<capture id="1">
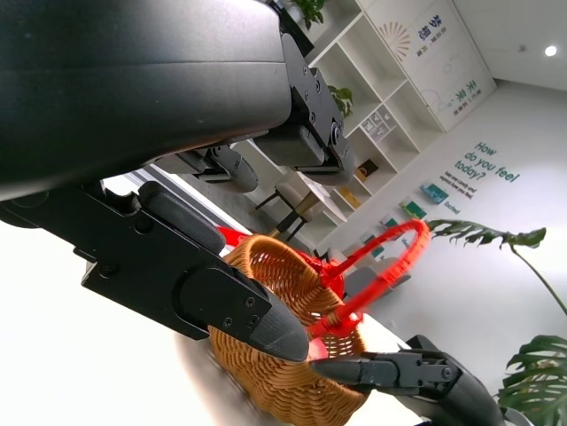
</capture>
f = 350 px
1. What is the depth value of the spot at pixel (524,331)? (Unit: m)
Roughly 2.46 m.
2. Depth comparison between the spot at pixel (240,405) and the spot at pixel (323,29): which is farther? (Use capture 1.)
The spot at pixel (323,29).
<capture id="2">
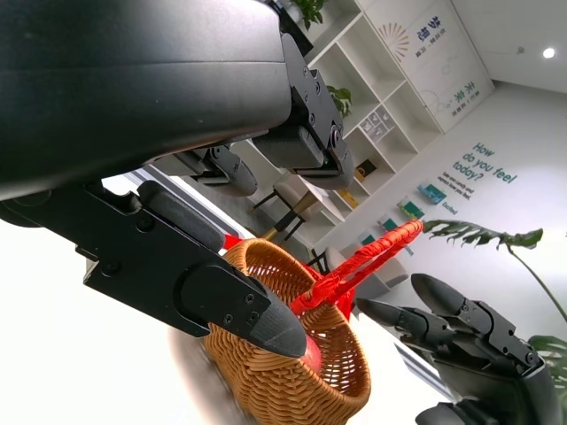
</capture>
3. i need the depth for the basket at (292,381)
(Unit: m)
Roughly 0.25 m.
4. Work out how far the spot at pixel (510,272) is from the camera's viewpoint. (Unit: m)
Roughly 2.73 m.
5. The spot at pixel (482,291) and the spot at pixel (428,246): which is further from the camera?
The spot at pixel (428,246).
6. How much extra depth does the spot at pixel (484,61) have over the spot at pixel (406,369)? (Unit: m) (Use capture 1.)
Roughly 3.47 m.
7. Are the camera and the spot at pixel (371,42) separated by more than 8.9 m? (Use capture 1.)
No.
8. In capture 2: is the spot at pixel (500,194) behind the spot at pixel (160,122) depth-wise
Yes.
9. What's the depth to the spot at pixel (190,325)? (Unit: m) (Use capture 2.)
Roughly 0.10 m.
